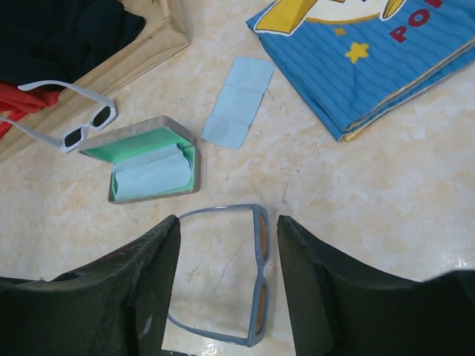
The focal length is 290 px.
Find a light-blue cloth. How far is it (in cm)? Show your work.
Location: (230, 120)
Endpoints: (219, 144), (256, 59)
Size in the image = sqrt((256 - 219)**2 + (144 - 59)**2) = 93 px
Actual size ~ 13.7 cm
Distance = focal length * actual size / size in the image = 290 * 13.7 / 93 = 42.7 cm
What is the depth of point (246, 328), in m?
0.33
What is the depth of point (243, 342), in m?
0.30
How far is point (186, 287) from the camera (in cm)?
37.3
